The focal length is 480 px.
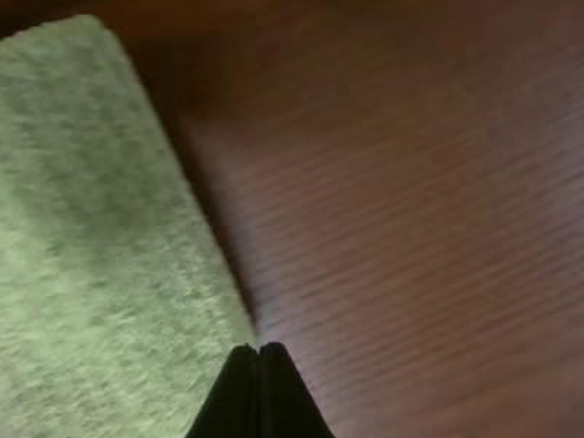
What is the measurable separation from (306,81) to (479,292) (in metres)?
0.10

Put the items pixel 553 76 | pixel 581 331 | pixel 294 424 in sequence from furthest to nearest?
pixel 581 331
pixel 553 76
pixel 294 424

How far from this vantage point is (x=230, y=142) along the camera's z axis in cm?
14.5

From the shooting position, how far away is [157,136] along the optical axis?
0.12 m

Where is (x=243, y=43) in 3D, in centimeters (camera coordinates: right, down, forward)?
(-1.4, -5.2, 13.8)

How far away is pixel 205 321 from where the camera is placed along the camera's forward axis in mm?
134

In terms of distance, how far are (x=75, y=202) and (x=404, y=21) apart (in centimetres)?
11.0

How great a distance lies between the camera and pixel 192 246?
5.08 inches

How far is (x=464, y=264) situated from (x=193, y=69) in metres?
0.12

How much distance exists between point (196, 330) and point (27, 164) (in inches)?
2.48

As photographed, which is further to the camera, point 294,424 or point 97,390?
point 97,390

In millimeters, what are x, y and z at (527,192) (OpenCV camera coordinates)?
(83, -10, 174)

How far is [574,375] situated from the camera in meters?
0.20

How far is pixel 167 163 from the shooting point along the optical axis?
12.2 cm

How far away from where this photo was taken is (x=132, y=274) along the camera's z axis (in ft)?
0.41

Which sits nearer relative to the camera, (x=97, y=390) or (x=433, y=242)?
(x=97, y=390)

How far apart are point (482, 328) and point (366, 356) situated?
4.6 cm

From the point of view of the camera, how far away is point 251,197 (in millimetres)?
151

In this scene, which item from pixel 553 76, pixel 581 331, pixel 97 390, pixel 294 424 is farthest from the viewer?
pixel 581 331

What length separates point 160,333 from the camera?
0.432 feet

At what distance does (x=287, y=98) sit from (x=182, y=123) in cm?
3.3

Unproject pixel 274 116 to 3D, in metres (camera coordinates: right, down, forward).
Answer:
(-0.006, -0.032, 0.146)

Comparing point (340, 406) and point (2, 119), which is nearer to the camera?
point (2, 119)
